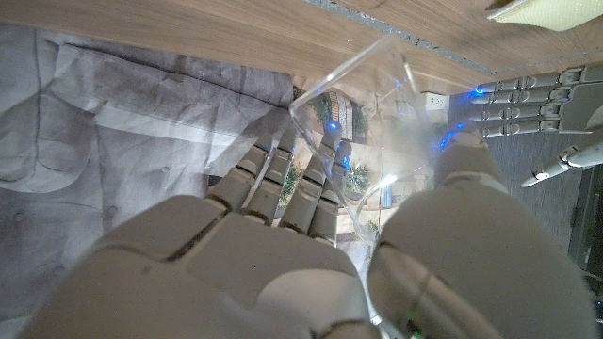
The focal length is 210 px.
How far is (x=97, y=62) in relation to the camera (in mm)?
326

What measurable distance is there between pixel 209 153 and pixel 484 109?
1.683ft

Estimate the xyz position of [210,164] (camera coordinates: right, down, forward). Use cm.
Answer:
(-20.0, -2.4, 44.0)

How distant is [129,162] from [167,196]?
3.02 inches

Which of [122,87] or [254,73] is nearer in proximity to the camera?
[122,87]

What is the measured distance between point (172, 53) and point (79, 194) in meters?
0.259

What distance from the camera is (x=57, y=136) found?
1.000 ft

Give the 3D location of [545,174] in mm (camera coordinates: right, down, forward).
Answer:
(373, -3, 326)

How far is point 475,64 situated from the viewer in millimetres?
470

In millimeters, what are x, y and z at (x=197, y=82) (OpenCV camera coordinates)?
(-208, -168, 402)

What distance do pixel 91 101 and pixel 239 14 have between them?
0.872 ft

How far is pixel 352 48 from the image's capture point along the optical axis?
372mm

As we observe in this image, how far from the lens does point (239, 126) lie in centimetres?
46.8

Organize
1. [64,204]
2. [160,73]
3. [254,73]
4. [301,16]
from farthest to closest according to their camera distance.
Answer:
[254,73] > [160,73] > [64,204] > [301,16]

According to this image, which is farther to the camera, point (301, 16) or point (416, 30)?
point (416, 30)

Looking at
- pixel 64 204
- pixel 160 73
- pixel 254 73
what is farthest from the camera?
pixel 254 73

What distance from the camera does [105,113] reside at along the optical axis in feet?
1.089

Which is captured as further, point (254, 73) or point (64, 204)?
point (254, 73)

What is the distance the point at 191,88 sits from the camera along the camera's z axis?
0.398 m

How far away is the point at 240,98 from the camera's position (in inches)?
18.15

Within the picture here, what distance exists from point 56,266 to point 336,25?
533mm

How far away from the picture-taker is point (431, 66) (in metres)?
0.477
